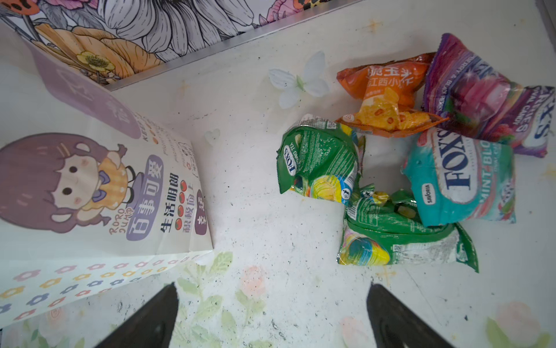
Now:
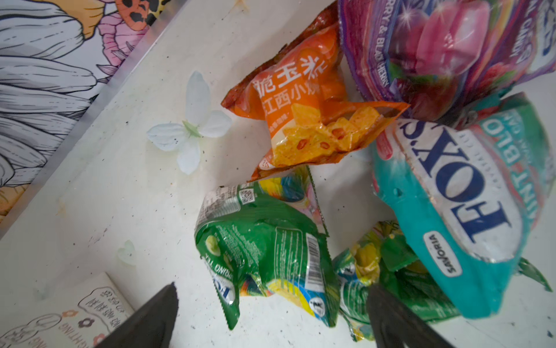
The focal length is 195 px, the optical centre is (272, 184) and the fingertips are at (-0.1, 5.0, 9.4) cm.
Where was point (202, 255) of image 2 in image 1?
[286, 144]
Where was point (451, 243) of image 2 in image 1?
[436, 189]
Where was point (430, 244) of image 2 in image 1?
[424, 189]
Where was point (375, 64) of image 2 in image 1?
[440, 95]
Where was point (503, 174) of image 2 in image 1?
[478, 165]
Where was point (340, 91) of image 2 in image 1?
[410, 104]
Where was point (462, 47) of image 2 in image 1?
[489, 103]
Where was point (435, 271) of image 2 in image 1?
[420, 202]
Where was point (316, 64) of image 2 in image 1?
[408, 76]
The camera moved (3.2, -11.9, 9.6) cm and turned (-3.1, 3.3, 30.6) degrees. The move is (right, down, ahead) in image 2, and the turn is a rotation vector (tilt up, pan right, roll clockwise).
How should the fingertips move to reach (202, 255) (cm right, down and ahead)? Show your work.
Match in image 1: (286, 144)
Lens distortion: small
Without the rotation = (286, 144) rotated by (3.1, -3.3, -30.6) degrees = (250, 135)
Parallax in y = 135 - 255 = -120 px
Pixels from centre = 135 - 184 = -49 px
Depth = (focal length * move down - pixels from centre * move ahead) / parallax = (195 * (-11.9) - (-49) * 9.6) / (-120) = (-2320.5 - (-470.4)) / (-120) = -1850.1 / (-120) = 15.4 cm
Right of the camera: about -5.5 cm
Down from the camera: about 5.2 cm
Offset = (right, down, depth) - fingertips = (-5.5, 5.2, 15.4) - (-0.1, 5.0, 9.4) = (-5.4, 0.2, 6.0) cm
Would the fingertips close on that exact spot? no
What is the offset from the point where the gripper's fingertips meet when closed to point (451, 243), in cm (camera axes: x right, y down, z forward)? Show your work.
Match in image 1: (436, 189)
Lens distortion: small
Without the rotation = (436, 189) rotated by (3.1, -3.3, -30.6) degrees = (398, 100)
Parallax in y = 100 - 243 = -143 px
Pixels from centre = 100 - 184 = -84 px
Depth = (focal length * move down - pixels from centre * move ahead) / parallax = (195 * (-11.9) - (-84) * 9.6) / (-143) = (-2320.5 - (-806.4)) / (-143) = -1514.1 / (-143) = 10.6 cm
Right of the camera: about 9.8 cm
Down from the camera: about 3.0 cm
Offset = (right, down, depth) - fingertips = (9.8, 3.0, 10.6) - (-0.1, 5.0, 9.4) = (9.9, -2.0, 1.2) cm
Would the fingertips close on that exact spot? no
